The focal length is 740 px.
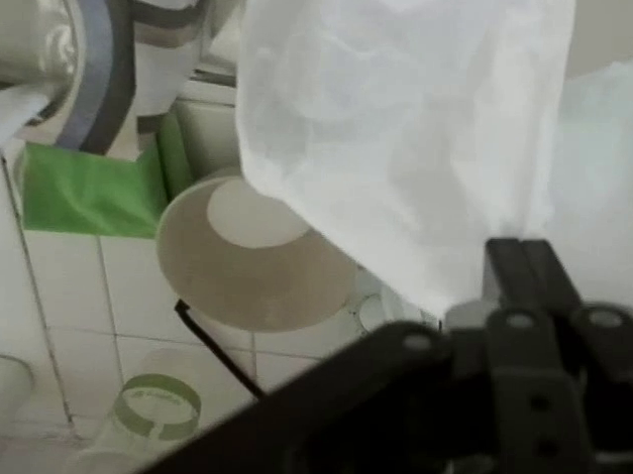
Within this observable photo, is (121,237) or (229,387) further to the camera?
(229,387)

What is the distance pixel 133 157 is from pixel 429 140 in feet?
0.67

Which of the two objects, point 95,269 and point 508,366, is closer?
point 508,366

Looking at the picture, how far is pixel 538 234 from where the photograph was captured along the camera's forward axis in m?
0.16

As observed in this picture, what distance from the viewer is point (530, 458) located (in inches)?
3.38

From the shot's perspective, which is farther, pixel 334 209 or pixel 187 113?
pixel 187 113

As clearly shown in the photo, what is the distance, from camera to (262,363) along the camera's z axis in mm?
616

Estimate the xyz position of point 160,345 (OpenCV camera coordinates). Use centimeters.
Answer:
(-12.5, 8.8, 62.0)

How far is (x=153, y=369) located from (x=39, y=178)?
192 mm

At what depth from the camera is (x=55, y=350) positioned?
2.105 feet

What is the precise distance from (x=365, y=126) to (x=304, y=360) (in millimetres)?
456

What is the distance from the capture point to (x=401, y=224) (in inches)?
6.78

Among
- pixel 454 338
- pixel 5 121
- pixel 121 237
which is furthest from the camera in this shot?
pixel 121 237

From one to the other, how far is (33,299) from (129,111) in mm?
333

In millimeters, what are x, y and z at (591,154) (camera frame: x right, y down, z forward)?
(65, -19, 168)

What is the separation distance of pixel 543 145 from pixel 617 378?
0.224 feet

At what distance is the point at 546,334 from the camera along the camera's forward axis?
0.12 m

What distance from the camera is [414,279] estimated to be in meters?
0.17

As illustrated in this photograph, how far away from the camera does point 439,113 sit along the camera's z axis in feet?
0.54

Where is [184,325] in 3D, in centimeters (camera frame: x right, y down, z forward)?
(-10.3, 6.9, 60.1)

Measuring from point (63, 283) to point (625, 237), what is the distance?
1.645 ft

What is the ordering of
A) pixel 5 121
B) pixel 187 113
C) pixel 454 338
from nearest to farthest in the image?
1. pixel 454 338
2. pixel 5 121
3. pixel 187 113

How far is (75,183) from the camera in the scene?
50.9 centimetres
